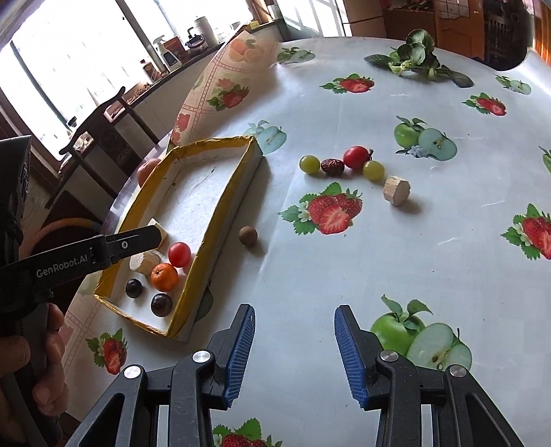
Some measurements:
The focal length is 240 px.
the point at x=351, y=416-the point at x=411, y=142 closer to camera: the point at x=351, y=416
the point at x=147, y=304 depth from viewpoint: 27.5 centimeters
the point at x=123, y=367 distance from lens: 23.7 centimeters
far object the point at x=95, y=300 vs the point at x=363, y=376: the point at x=95, y=300
